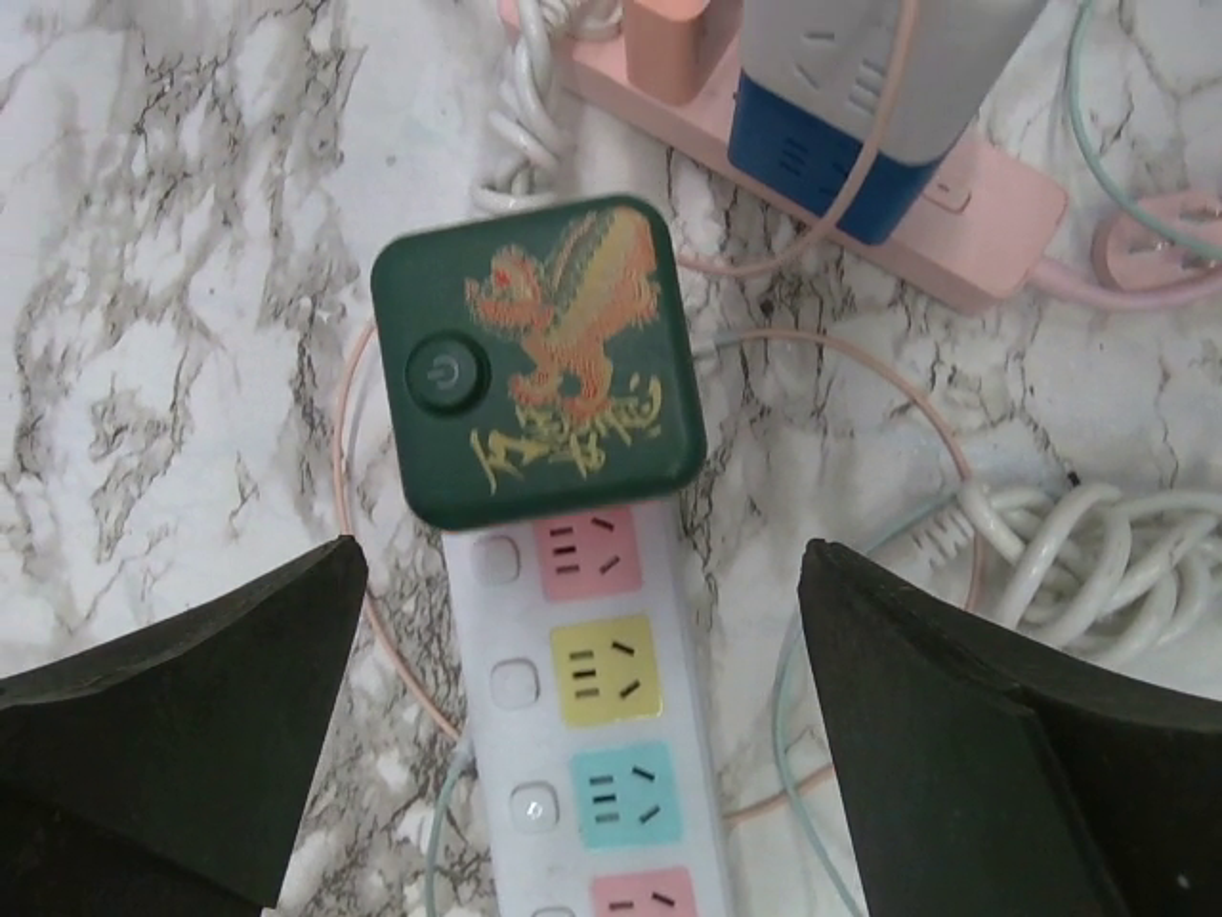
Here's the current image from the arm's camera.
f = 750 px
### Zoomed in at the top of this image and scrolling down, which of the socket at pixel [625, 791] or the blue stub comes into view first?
The blue stub

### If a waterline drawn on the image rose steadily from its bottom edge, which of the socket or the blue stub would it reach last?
The blue stub

